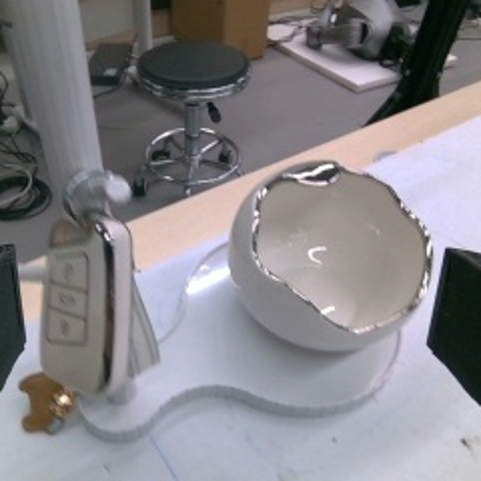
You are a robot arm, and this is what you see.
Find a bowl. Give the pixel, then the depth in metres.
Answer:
<333, 265>, 0.34 m
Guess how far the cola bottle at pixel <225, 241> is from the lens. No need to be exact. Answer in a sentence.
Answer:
I can't find the cola bottle in this picture.
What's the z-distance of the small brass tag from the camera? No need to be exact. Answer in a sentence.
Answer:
The depth of the small brass tag is 0.29 m.
